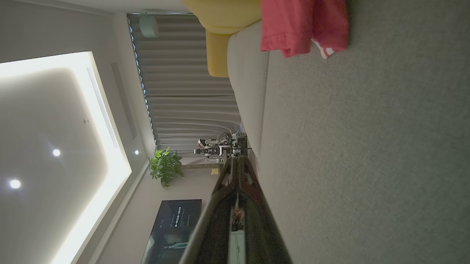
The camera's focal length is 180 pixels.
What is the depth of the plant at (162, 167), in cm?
362.1
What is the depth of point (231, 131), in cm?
430.7
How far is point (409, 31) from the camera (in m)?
0.107
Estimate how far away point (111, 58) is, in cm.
309.9
